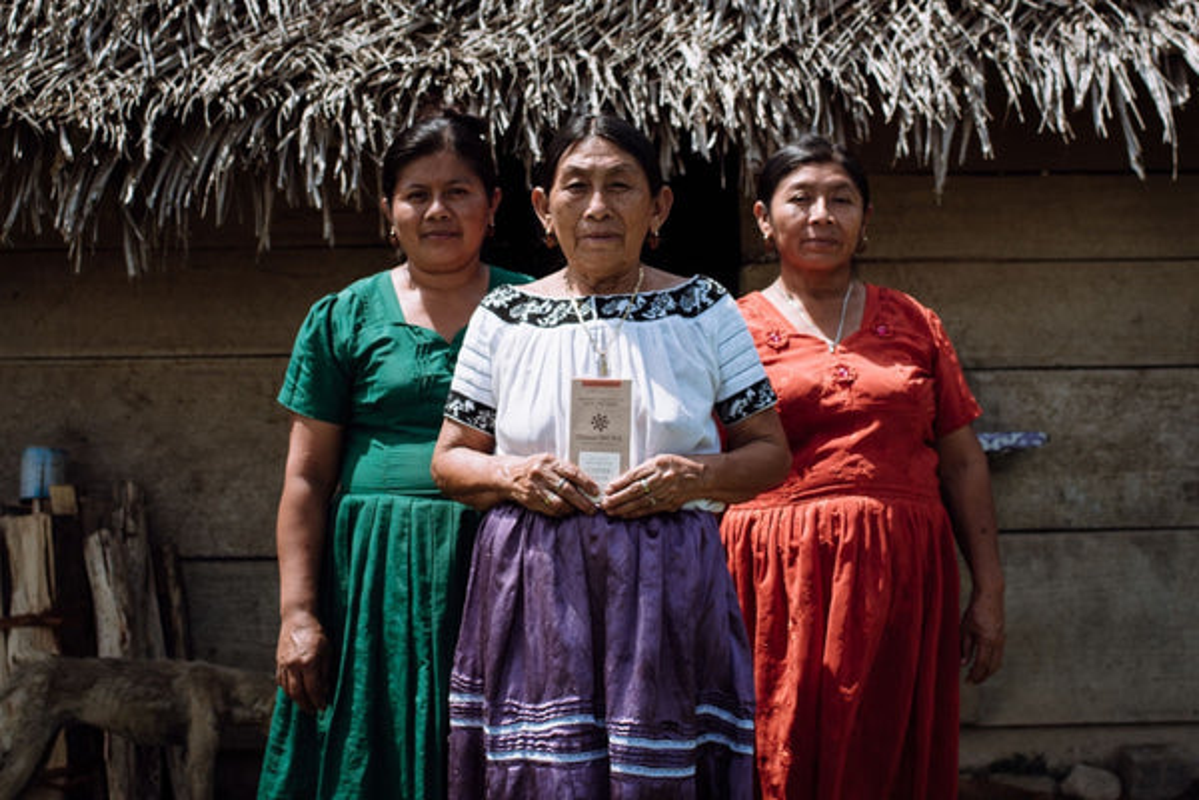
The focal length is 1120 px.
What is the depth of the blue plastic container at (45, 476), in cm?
328.1
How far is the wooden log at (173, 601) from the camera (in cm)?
332.8
